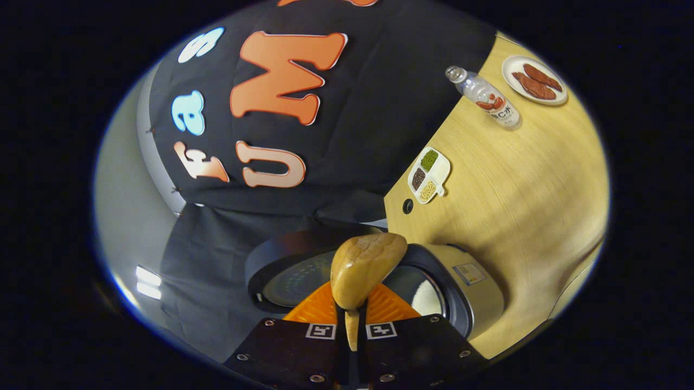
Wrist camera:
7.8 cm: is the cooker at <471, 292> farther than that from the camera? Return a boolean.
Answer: True
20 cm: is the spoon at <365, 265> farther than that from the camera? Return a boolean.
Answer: False
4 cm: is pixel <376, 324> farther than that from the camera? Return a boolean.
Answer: True
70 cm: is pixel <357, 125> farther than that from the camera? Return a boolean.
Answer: False
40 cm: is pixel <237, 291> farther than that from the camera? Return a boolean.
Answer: True
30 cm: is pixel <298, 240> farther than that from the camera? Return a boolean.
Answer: False
